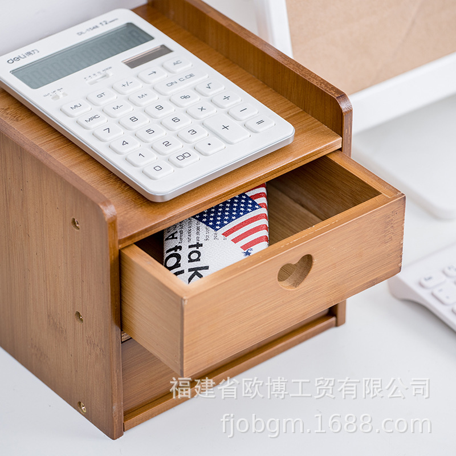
need distance the keyboard key at 179,82 to the calculator lcd display at 81,56
Options: 2.9 inches | 2.0 inches | 4.2 inches
2.9 inches
need distance the calculator keypad at 167,118 to the point at 301,334
Options: 3.3 inches | 7.1 inches | 15.5 inches
7.1 inches
need distance the point at 226,142 to the point at 367,21
Options: 1.2 inches | 4.4 inches | 2.3 inches | 8.6 inches
8.6 inches
How far back from the lens is the calculator keypad at 167,118?
Options: 119.9 inches | 33.2 inches | 78.1 inches | 50.9 inches
33.2 inches
Estimate the distance between the camera and the keyboard key at 179,82.
Options: 34.3 inches | 61.3 inches
34.3 inches
How far away does the calculator lcd display at 81,56 sit from the point where this was shot?
Options: 200.6 inches | 112.5 inches | 63.1 inches | 35.4 inches
35.4 inches
Let me know the depth of the point at 357,240.
Options: 55.7 inches | 97.7 inches | 31.7 inches | 171.5 inches
31.7 inches
What's the range from the camera to the point at 367,21?
Options: 39.0 inches | 18.5 inches
39.0 inches
